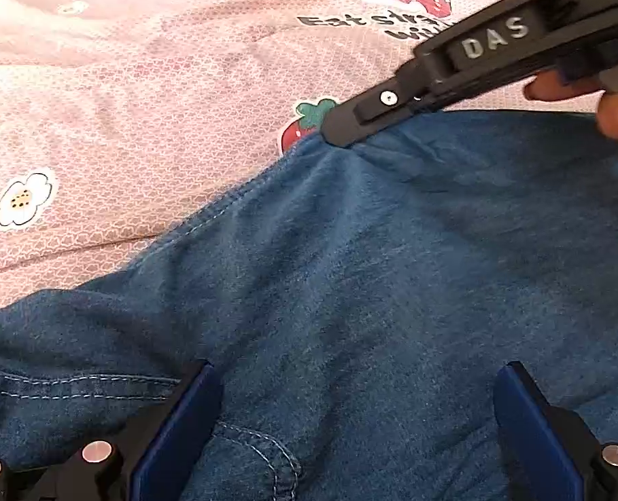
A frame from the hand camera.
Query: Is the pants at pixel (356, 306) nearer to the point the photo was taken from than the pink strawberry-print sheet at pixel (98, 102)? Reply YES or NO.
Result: YES
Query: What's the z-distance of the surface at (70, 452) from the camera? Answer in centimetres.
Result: 8.4 cm
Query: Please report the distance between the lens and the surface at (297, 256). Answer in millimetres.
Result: 133 mm
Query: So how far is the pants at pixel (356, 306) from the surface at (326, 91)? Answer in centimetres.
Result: 14.8 cm
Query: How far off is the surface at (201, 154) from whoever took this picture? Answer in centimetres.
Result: 18.3 cm
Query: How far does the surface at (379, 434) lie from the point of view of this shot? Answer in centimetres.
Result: 10.2 cm
